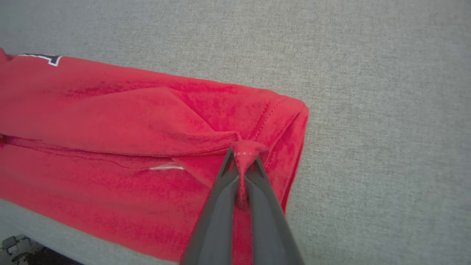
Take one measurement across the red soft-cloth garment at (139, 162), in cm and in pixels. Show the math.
Real size ≈ 14.1 cm
Edges: (126, 246), (155, 72)
Size in the image = √((155 - 126)² + (246 - 72)²) = 176 px
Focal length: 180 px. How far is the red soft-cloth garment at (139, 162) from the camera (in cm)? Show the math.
Depth = focal length × real size / size in the image = 180 × 14.1 / 176 = 14.4 cm
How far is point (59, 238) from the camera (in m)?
0.148
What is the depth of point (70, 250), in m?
0.144
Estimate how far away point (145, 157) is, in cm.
14.1
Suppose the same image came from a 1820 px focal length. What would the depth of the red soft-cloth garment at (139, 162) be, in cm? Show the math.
Depth = focal length × real size / size in the image = 1820 × 14.1 / 176 = 145.8 cm
